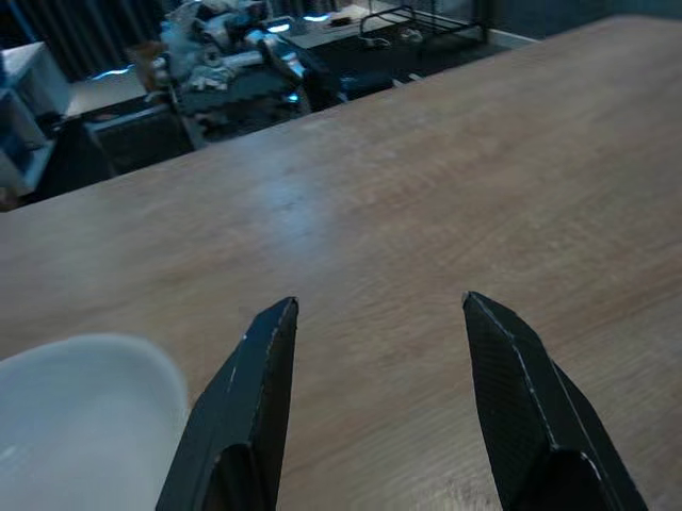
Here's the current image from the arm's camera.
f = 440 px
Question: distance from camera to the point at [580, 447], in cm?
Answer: 6.5 centimeters

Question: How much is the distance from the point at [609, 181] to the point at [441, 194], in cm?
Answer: 12.3 centimeters

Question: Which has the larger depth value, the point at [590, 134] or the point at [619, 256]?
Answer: the point at [590, 134]

